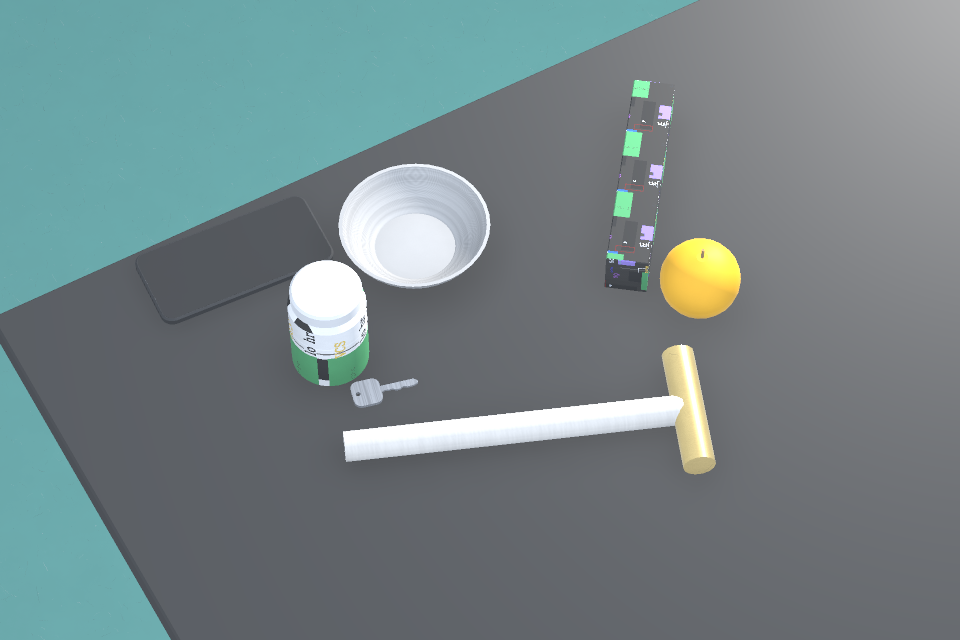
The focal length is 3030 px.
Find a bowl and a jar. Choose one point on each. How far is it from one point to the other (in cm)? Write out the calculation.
Bowl: at (414, 225), depth ~ 261.1 cm
Jar: at (328, 323), depth ~ 244.4 cm
Gap in the image plane ~ 10.7 cm
Depth gap = 261.1 - 244.4 = 16.7 cm
Distance = sqrt(gap in the image plane**2 + depth gap**2) = sqrt(10.7**2 + 16.7**2) = 19.8 cm
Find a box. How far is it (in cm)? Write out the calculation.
Pixel: (639, 186)
Opposite edges: (618, 182), (661, 188)
Span in pixels = sqrt((661 - 618)**2 + (188 - 182)**2) = 43 px
Real span ~ 3.8 cm
Distance from the camera = focal length * real span / span in pixels = 3030 * 3.8 / 43 = 267.8 cm
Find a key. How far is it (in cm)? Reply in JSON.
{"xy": [375, 391], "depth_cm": 251.6}
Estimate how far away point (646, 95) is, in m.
2.641
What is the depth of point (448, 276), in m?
2.542
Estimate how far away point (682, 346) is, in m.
2.513
